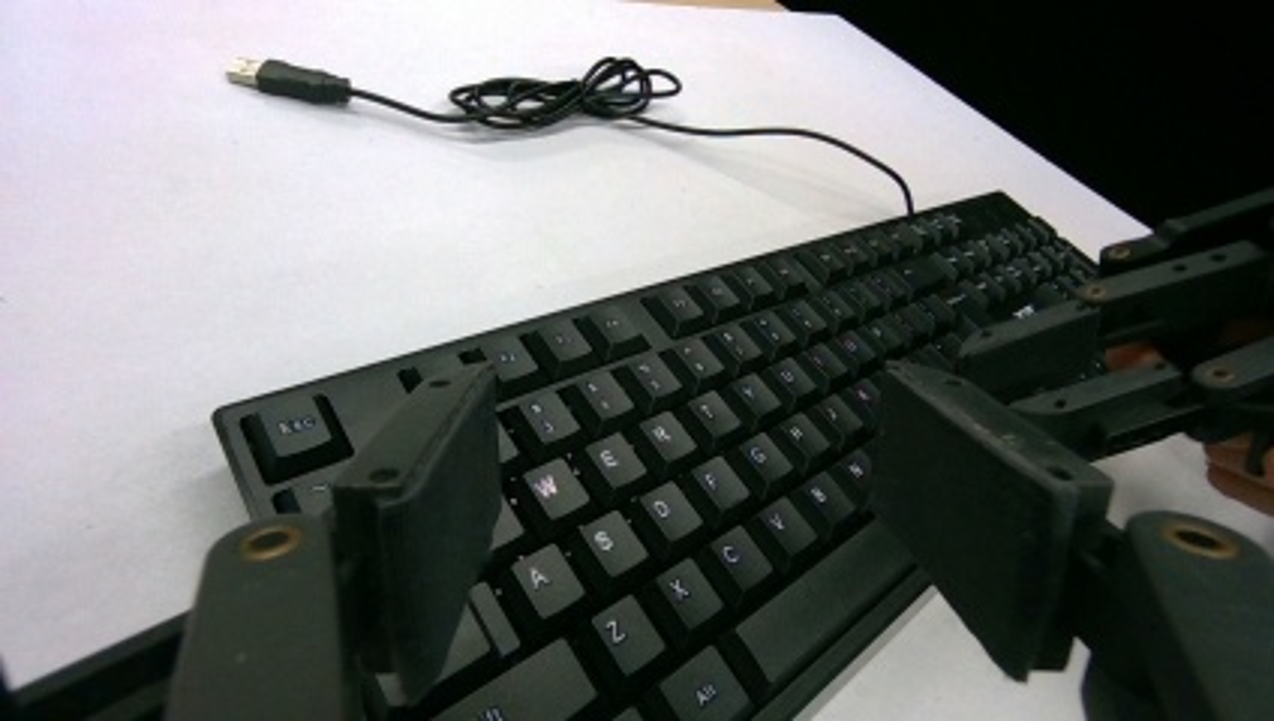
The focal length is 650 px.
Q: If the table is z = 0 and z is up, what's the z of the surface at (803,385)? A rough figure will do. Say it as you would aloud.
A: two centimetres
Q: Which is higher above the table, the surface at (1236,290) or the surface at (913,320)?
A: the surface at (1236,290)
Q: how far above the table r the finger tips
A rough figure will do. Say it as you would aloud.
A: eight centimetres
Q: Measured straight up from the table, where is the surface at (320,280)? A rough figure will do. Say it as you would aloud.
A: zero centimetres
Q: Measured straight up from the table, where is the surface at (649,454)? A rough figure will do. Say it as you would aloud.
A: two centimetres
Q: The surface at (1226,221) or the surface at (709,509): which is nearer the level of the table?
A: the surface at (709,509)
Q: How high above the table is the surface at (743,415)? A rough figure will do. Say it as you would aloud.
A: two centimetres
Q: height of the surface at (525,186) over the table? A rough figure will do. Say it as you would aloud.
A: zero centimetres
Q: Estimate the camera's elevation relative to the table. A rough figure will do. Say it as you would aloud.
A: sixteen centimetres
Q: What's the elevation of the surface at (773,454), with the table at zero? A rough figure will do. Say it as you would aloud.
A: two centimetres
